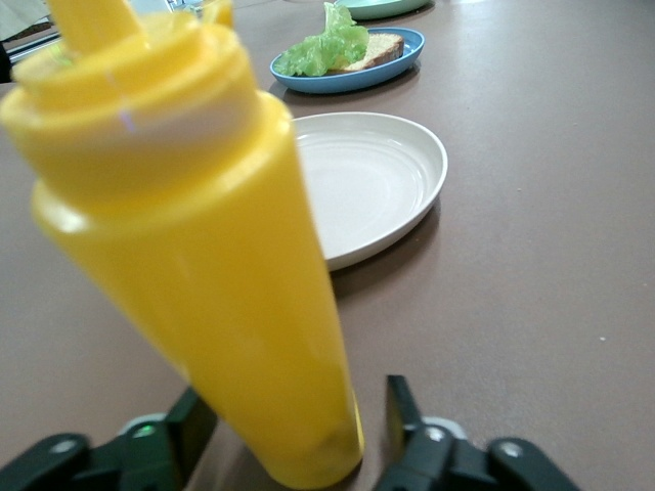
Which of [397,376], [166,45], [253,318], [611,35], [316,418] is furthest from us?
[611,35]

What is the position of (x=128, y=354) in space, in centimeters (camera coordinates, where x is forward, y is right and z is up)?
(21.5, -11.0, -5.9)

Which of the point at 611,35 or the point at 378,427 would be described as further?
the point at 611,35

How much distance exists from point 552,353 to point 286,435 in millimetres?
124

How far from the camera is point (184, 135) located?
0.206 ft

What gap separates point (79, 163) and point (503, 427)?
16.4 centimetres

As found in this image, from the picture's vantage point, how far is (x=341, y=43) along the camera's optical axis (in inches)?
18.33

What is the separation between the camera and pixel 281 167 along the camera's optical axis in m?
0.076

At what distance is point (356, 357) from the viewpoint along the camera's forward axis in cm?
18.9

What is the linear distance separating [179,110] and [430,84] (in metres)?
0.429

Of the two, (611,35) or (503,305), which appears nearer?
(503,305)

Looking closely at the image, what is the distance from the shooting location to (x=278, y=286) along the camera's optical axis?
8.5 cm

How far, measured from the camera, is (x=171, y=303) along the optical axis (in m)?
0.077

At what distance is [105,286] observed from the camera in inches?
3.00

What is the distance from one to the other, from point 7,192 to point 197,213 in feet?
1.544

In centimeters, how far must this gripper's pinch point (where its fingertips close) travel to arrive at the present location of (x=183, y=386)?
6.9

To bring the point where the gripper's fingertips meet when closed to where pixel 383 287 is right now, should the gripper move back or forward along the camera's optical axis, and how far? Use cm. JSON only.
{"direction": "forward", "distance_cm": 5.5}

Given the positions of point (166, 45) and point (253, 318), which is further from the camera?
point (253, 318)

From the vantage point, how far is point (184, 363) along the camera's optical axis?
3.63 inches

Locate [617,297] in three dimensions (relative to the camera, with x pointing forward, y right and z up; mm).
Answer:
(188, 138, -24)

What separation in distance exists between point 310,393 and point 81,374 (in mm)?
165

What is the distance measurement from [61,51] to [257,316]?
0.192 feet

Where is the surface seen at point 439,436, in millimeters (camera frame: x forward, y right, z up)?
(108, 30, -52)

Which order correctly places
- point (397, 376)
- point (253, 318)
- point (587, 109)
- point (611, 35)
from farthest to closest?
point (611, 35), point (587, 109), point (397, 376), point (253, 318)

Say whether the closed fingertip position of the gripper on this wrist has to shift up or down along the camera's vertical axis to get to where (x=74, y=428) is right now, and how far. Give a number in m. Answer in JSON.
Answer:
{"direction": "down", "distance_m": 0.026}

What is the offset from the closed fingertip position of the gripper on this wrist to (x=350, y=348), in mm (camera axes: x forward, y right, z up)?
(29, 21, 10)

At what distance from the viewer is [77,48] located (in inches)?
2.45
